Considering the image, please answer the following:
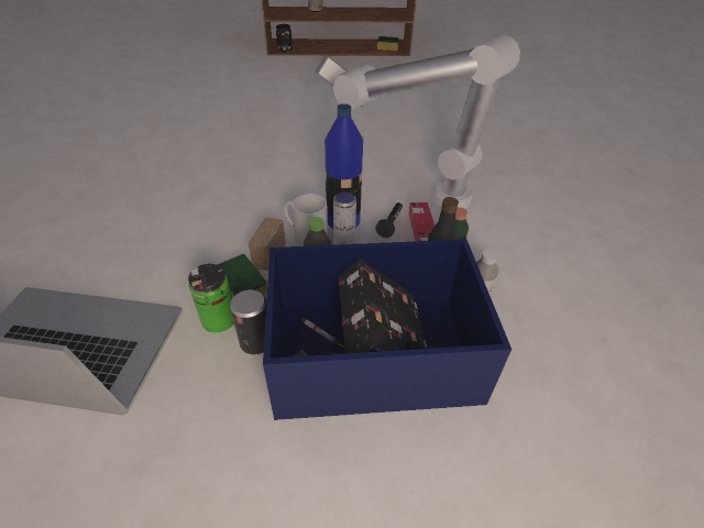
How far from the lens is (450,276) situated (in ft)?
3.088

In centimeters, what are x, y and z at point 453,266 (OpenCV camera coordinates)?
(20.7, 0.6, 92.1)

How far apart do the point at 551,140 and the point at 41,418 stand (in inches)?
61.88

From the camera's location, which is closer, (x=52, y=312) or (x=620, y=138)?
(x=52, y=312)

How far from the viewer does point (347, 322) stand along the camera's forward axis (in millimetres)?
795

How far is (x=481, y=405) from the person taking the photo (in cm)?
81.7

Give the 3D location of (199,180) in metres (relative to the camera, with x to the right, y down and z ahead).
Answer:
(-0.440, -0.240, 1.311)

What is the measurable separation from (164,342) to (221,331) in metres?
0.110

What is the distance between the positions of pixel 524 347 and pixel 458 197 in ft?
1.526

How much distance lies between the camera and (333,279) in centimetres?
91.8

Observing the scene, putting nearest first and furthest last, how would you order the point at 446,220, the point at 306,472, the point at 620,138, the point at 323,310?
the point at 306,472, the point at 446,220, the point at 323,310, the point at 620,138

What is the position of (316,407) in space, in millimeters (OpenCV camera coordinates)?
(-61, 244, 771)

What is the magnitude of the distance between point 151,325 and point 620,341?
955mm

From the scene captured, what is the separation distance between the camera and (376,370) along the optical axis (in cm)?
70.7

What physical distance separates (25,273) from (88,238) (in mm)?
154

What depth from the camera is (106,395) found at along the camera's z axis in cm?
72.3

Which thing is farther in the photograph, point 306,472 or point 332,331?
point 332,331

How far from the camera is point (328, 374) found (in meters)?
0.704

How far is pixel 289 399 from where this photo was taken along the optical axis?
0.746 meters

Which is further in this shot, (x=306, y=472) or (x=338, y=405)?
(x=338, y=405)

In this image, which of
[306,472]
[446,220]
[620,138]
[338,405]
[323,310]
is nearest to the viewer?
[306,472]

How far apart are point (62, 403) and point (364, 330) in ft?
1.773

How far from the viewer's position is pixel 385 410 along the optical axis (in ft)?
2.626
